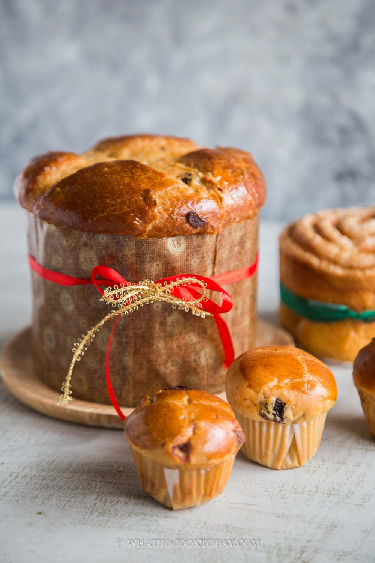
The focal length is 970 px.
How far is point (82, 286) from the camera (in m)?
0.573
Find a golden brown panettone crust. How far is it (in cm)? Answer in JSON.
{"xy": [143, 188], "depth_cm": 55.4}
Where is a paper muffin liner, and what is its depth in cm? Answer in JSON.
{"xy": [181, 481], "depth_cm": 49.9}
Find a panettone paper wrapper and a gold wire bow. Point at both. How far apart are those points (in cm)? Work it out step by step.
Panettone paper wrapper: at (144, 328), depth ≈ 57.2 cm
Gold wire bow: at (132, 304), depth ≈ 55.5 cm
Difference in the image plane ≈ 1.6 cm
Depth difference = 57.2 - 55.5 = 1.7 cm
Distance = √(difference in the image plane² + depth difference²) = √(1.6² + 1.7²) = 2.3 cm
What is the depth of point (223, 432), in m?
0.498
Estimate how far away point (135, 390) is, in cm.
58.5
